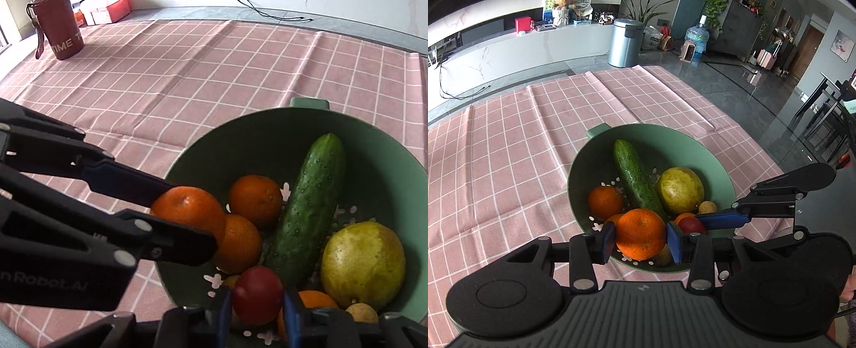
Measured from the camera, the closer of the dark red fruit at (257, 293) and the yellow-green pear-like fruit at (365, 265) is the dark red fruit.
Depth-wise, of the green colander bowl at (403, 169) and the small tan fruit at (363, 311), the nearer is the small tan fruit.
From the viewpoint of this photo, the orange at (189, 210) is 6.3in away.
For point (218, 344) versus point (147, 24), the deeper object is point (147, 24).
Between the red-brown cup at (58, 22) and point (313, 232), the object deeper in the scene is the red-brown cup at (58, 22).
Ranking point (400, 275) and point (318, 156) by depth, the farther comes out as point (318, 156).
Comparing point (184, 174) and point (163, 124), the smaller distance from the camera belongs to point (184, 174).
The depth of the cucumber at (310, 209) is 8.5in.
